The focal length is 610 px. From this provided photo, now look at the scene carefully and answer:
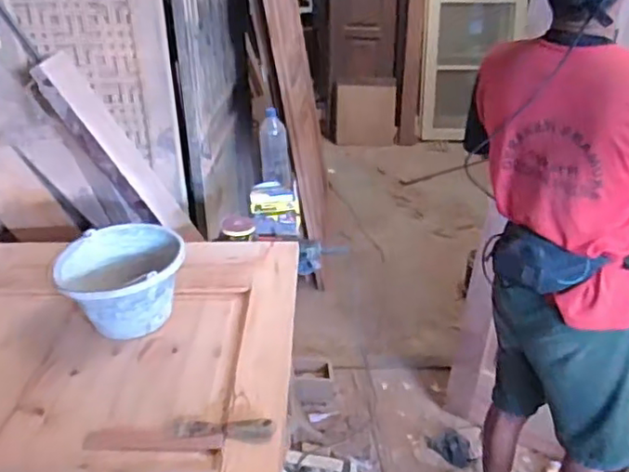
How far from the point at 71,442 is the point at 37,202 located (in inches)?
45.14

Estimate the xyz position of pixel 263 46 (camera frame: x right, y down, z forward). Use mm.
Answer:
(-220, -813, 2626)

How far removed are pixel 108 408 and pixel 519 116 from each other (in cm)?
97.0

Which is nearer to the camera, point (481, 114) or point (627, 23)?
point (481, 114)

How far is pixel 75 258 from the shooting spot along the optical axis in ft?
4.238

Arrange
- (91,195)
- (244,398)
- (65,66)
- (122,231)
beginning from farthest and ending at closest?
(91,195) → (65,66) → (122,231) → (244,398)

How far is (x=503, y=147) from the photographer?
4.203 feet

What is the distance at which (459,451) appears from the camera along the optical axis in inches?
81.40

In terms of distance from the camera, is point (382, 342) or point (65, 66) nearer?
point (65, 66)

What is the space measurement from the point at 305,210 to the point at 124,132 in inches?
44.60

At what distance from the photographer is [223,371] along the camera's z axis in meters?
1.191

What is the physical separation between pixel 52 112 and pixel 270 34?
109.0 centimetres

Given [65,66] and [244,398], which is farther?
[65,66]

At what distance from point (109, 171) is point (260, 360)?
921mm

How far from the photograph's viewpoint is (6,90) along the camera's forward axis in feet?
6.184

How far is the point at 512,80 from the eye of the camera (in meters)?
1.219

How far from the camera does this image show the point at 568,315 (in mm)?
1284

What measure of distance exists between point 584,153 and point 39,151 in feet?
4.987

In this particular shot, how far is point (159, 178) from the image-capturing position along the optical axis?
6.684 feet

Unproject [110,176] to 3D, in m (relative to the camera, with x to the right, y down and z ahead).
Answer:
(-0.615, -0.180, 1.838)

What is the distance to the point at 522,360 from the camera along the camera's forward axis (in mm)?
1546

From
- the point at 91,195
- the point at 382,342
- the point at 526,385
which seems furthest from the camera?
the point at 382,342

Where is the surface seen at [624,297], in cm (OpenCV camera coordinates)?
(64.5, 12.8, 126.9)
